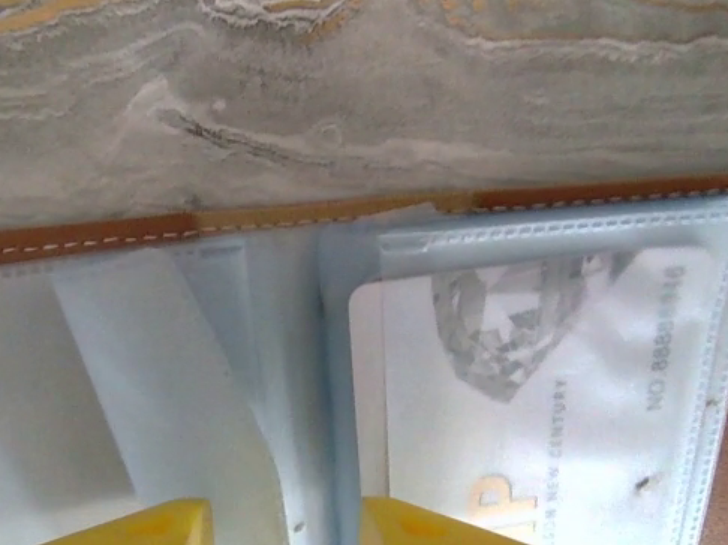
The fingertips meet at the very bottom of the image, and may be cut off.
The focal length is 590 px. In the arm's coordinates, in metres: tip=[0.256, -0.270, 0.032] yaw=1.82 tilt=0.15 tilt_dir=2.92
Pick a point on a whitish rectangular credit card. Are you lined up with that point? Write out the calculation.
Whitish rectangular credit card: pixel (540, 384)
Spot straight below the gripper: (282, 503)
Error right in the picture: about 0.041 m
Error up in the picture: about 0.022 m
Picture right, in the arm's axes = (cos(yaw), sin(yaw)) = (cos(1.82), sin(1.82)) = (-0.247, 0.969)
Picture up, in the arm's axes = (-sin(yaw), cos(yaw)) = (-0.969, -0.247)
Move = error right * picture right + error up * picture up = 0.041 * (-0.247, 0.969) + 0.022 * (-0.969, -0.247) = (-0.031, 0.034) m
Target = tip + move = (0.256, -0.270) + (-0.031, 0.034) = (0.225, -0.236) m
Length of the move = sqrt((-0.031)^2 + 0.034^2) = 0.046 m
Lined up (within 0.02 m)? 0.046 >= 0.02, so no
